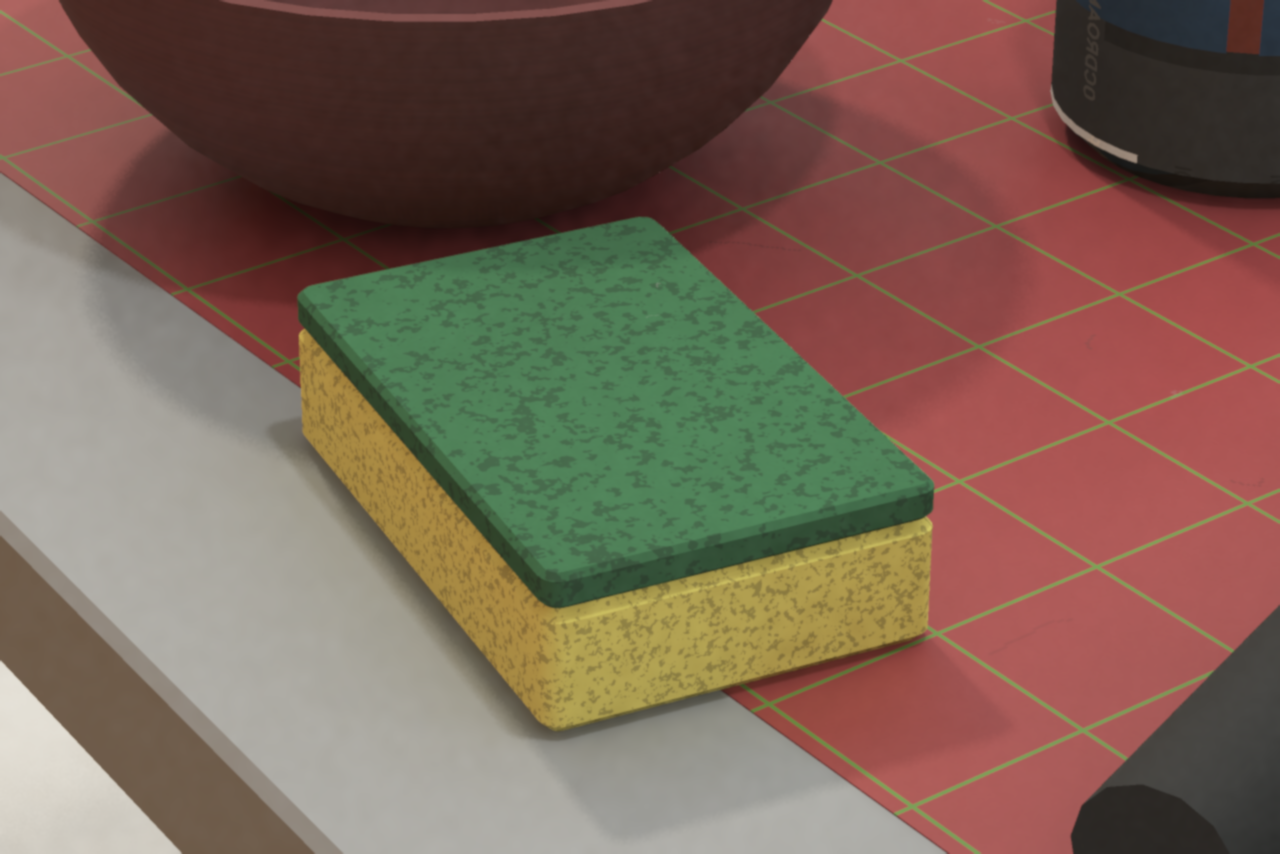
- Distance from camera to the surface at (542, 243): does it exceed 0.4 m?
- yep
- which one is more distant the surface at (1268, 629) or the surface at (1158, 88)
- the surface at (1158, 88)
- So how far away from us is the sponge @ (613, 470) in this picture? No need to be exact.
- ~0.60 m
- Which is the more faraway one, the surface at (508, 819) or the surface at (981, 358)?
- the surface at (981, 358)
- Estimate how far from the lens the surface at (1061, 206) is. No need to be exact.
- ~0.74 m
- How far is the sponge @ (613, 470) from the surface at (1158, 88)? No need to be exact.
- ~0.18 m
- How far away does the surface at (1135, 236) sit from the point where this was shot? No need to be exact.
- ~0.73 m
